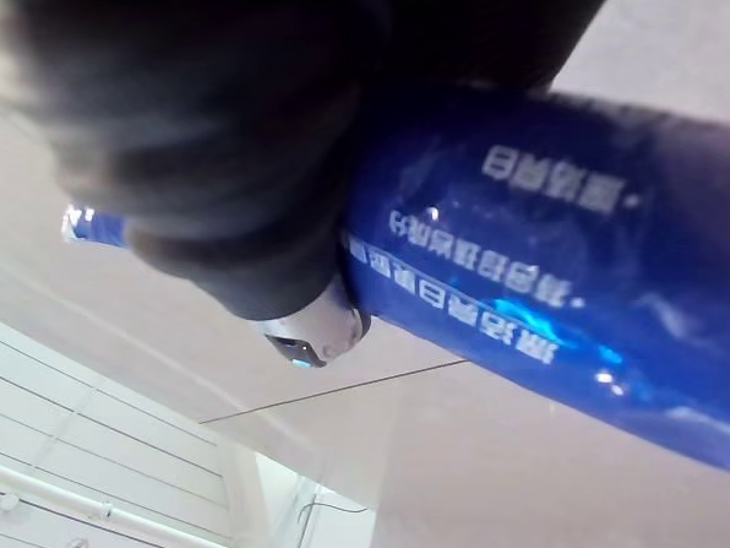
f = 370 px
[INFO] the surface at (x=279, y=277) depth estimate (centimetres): 7
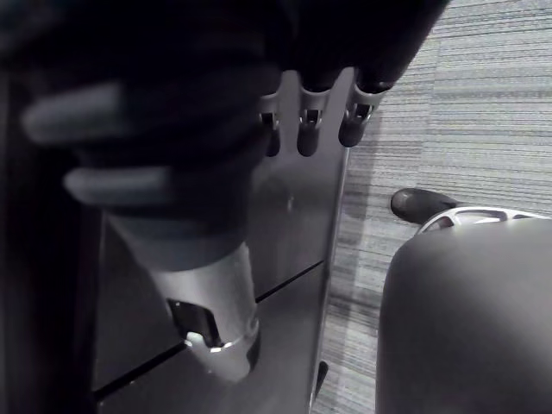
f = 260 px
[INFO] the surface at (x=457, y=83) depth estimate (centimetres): 52
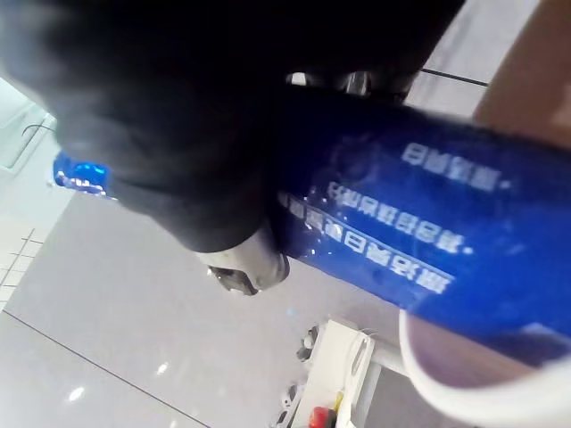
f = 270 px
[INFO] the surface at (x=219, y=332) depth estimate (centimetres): 100
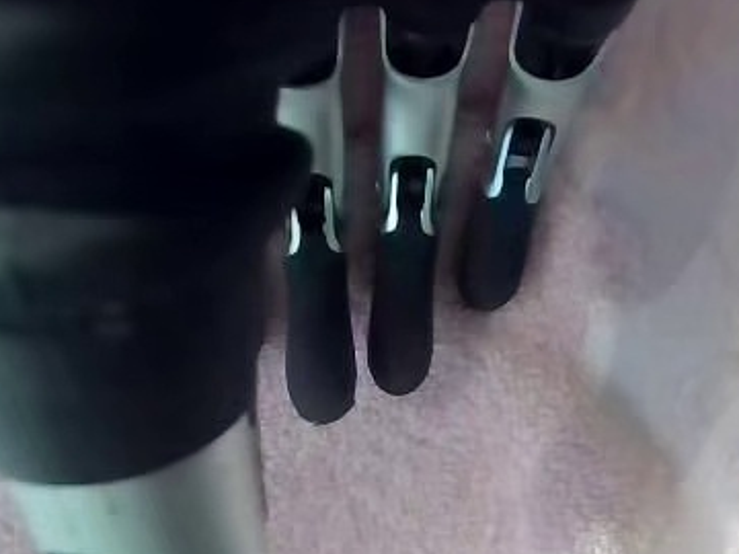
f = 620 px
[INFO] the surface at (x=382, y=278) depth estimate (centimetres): 14
